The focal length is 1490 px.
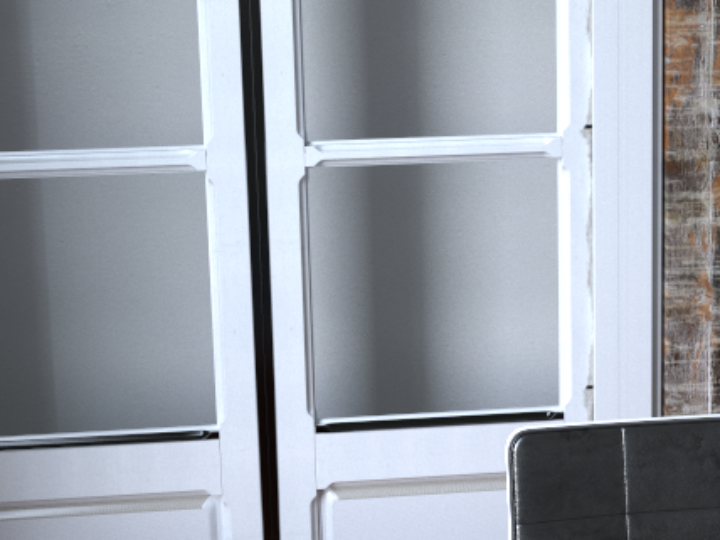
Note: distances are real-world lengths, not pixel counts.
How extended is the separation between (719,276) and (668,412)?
0.24m

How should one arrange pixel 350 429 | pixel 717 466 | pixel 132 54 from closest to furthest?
pixel 717 466 → pixel 350 429 → pixel 132 54

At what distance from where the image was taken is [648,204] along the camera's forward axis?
2325mm

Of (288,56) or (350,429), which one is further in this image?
(350,429)

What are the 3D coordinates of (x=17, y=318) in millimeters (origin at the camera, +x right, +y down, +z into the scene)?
(-602, 82, 2726)

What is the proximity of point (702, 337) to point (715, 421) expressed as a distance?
1.80ft

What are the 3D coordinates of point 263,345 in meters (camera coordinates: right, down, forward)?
(-0.15, 0.12, 2.38)

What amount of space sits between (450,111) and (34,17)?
74cm

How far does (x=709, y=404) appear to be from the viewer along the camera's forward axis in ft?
7.94

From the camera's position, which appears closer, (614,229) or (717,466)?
(717,466)

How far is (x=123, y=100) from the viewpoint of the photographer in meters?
2.63

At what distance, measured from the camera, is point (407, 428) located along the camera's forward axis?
2.42 metres

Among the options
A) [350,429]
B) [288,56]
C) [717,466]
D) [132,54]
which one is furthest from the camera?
[132,54]

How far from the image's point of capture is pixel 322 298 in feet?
8.97

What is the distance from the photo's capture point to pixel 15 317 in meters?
2.73

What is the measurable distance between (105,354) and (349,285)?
1.48 feet

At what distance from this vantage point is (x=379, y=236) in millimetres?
2704

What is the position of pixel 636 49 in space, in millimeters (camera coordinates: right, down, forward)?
(427, -340, 2261)

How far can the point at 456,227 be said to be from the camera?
270 cm

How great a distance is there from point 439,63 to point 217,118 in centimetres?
51

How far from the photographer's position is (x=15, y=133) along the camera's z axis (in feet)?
8.66

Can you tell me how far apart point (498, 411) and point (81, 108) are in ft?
2.93

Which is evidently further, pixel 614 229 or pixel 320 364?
pixel 320 364
